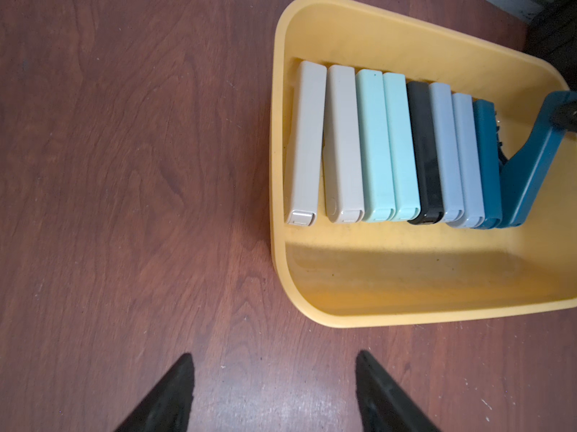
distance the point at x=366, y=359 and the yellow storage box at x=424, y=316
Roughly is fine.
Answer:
Around 5 in.
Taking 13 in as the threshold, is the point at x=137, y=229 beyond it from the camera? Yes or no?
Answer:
No
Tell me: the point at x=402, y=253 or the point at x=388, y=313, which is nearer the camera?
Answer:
The point at x=388, y=313, it seems.
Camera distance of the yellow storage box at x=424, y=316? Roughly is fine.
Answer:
It's roughly 8 in from the lens.
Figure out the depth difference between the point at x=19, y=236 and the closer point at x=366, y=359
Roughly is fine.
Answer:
The point at x=19, y=236 sits 4 in further back.
